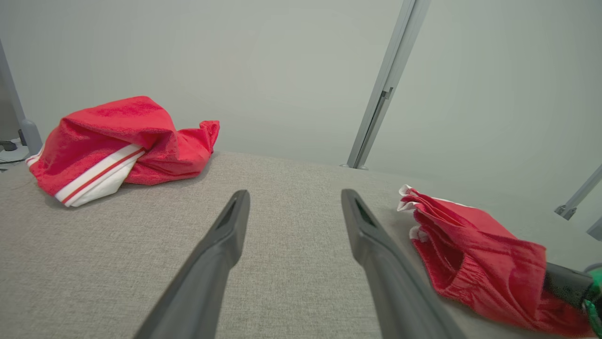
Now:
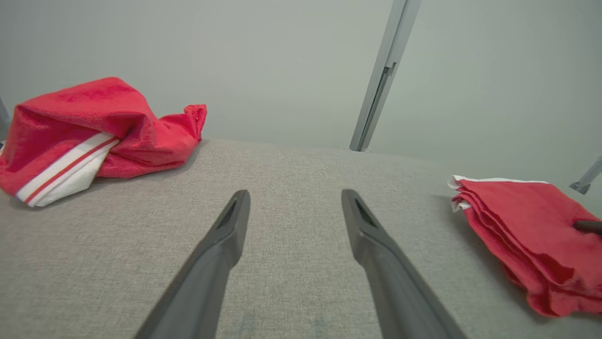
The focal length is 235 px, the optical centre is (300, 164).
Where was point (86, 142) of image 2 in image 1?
[118, 152]
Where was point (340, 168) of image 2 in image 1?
[338, 184]
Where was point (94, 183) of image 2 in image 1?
[121, 188]
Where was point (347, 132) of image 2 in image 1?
[345, 148]
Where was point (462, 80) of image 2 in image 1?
[454, 106]
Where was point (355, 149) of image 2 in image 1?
[352, 166]
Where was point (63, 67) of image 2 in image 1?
[82, 75]
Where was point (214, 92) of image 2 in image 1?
[223, 106]
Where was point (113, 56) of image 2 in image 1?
[131, 68]
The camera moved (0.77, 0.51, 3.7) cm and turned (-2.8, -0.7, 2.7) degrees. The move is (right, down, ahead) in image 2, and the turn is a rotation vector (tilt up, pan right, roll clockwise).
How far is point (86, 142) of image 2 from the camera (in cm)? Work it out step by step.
Same point in image 1: (118, 152)
Lens distortion: too large to triangulate
Depth by eye ≈ 21.7 cm
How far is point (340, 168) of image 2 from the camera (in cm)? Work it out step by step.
Same point in image 1: (338, 184)
Lens distortion: small
Without the rotation = (338, 184) rotated by (2.8, 0.7, -2.7) degrees = (341, 171)
Parallax in y = 171 − 168 = 3 px, too small to triangulate
Depth by eye ≈ 34.7 cm
